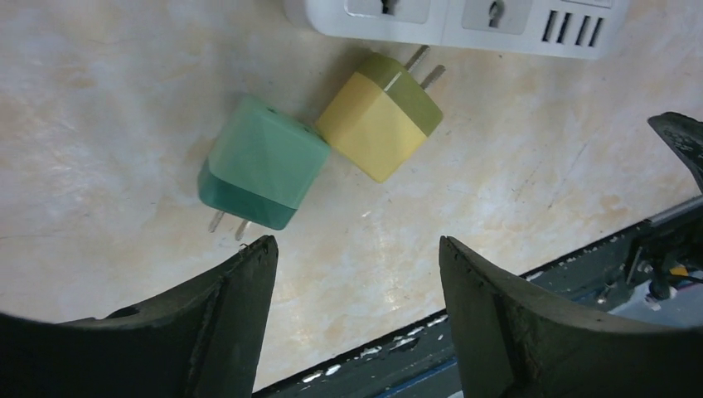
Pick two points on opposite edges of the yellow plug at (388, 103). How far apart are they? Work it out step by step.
Actual span ≈ 4.3 cm
Edges: (353, 75), (428, 135)
Span in pixels = √((428 − 353)² + (135 − 75)²) = 96 px
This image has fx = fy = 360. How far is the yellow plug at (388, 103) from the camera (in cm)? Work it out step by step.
Depth = focal length × actual span ÷ span in pixels = 360 × 4.3 ÷ 96 = 16.1 cm
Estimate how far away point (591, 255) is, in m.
0.329
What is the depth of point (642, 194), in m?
0.317
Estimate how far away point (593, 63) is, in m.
0.220
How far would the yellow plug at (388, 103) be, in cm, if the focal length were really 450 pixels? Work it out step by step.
Depth = focal length × actual span ÷ span in pixels = 450 × 4.3 ÷ 96 = 20.2 cm
